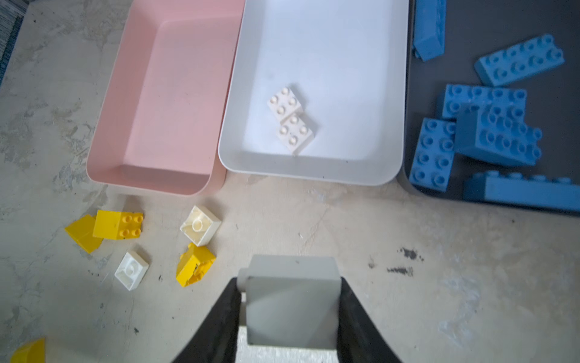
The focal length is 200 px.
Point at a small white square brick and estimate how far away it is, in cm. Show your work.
Pixel: (285, 105)
Edges: (273, 113), (296, 98)
Size in the image = √((296 - 273)² + (113 - 98)²) = 27 px
True size ≈ 3.1 cm
Distance = focal length · true size / size in the image = 200 · 3.1 / 27 = 23.0 cm
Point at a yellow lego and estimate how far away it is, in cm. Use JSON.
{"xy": [196, 261], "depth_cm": 21.8}
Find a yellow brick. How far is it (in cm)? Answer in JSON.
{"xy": [79, 230], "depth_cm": 26.8}
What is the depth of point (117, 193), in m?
0.297
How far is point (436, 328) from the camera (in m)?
0.190
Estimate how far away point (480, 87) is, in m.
0.189
